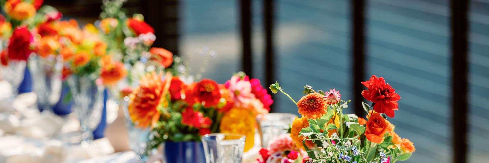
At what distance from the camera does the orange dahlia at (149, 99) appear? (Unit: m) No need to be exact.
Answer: 1.2 m.
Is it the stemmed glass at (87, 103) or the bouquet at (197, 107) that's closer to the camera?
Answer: The bouquet.
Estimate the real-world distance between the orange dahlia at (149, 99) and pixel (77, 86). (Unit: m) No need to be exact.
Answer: 0.4 m.
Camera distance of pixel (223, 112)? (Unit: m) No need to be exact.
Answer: 1.2 m.
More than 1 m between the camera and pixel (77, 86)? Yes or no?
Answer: Yes.
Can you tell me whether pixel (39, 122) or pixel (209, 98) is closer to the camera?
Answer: Pixel (209, 98).
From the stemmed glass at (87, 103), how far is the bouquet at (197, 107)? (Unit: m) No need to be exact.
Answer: 0.4 m.
